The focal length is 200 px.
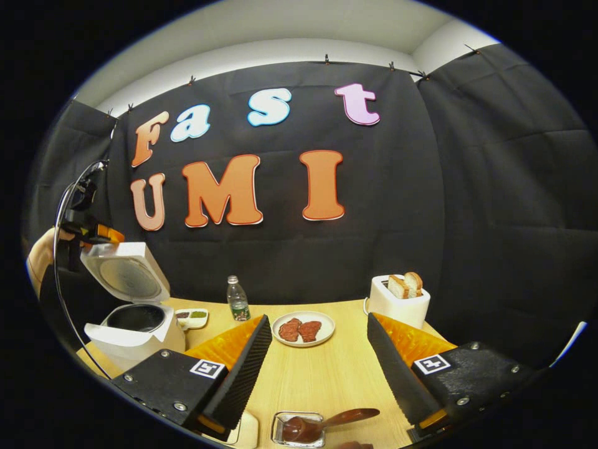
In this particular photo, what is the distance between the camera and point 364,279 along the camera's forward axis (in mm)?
781

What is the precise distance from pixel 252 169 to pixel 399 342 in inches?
30.92

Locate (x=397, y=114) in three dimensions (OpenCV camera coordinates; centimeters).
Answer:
(44.0, -58.6, 70.9)

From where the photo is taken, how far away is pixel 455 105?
549 millimetres

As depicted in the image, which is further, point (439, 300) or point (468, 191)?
point (439, 300)

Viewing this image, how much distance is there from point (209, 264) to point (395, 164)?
940 mm

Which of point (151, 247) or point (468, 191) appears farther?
point (151, 247)

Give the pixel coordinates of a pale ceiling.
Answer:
(288, 25)

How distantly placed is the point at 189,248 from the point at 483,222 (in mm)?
1245

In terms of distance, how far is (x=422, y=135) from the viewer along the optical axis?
71.1cm

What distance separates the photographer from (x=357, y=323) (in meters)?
0.55

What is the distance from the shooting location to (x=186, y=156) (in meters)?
0.76

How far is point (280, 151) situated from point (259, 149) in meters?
0.09

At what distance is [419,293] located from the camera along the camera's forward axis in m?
0.39

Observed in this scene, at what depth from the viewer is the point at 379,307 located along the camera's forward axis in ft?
1.58

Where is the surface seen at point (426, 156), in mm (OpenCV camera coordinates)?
(566, -353, 717)

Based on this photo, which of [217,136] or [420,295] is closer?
[420,295]

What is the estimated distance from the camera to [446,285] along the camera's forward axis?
66.9 centimetres

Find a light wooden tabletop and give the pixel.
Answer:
(319,373)
